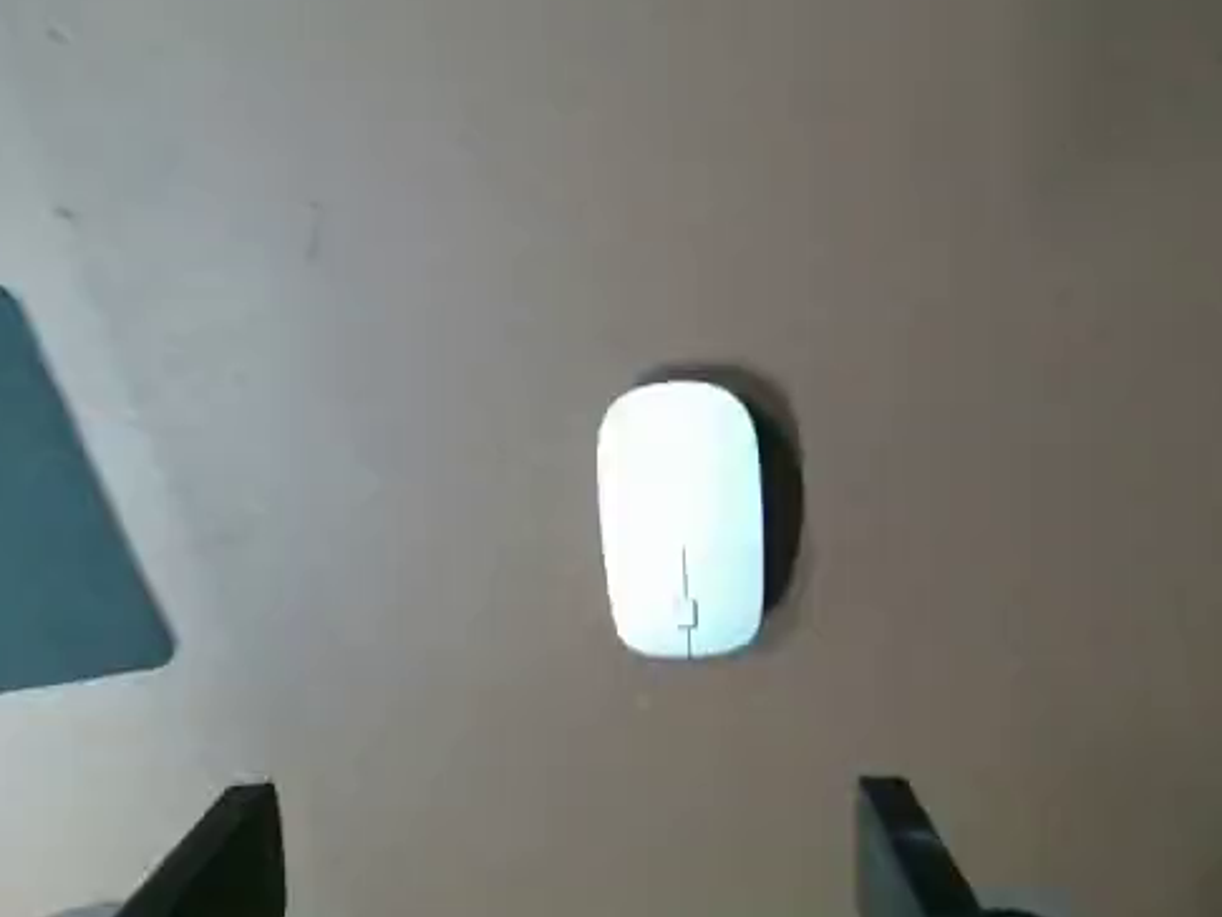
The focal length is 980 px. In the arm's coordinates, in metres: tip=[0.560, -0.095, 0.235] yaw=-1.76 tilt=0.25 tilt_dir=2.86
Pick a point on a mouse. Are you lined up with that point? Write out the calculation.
Mouse: pixel (684, 517)
Where the gripper would land: (622, 380)
Offset right in the picture ~ 0.022 m
Offset up in the picture ~ -0.047 m
Picture right, in the arm's axes = (cos(yaw), sin(yaw)) = (cos(-1.76), sin(-1.76)) = (-0.188, -0.982)
Picture up, in the arm's axes = (-sin(yaw), cos(yaw)) = (0.982, -0.188)
Move = offset right * picture right + offset up * picture up = 0.022 * (-0.188, -0.982) + (-0.047) * (0.982, -0.188) = (-0.050, -0.013) m
New position = tip + move = (0.560, -0.095) + (-0.050, -0.013) = (0.510, -0.108) m
Distance to move = sqrt((-0.050)**2 + (-0.013)**2) = 0.052 m
Lined up (within 0.02 m)? 0.052 >= 0.02, so no
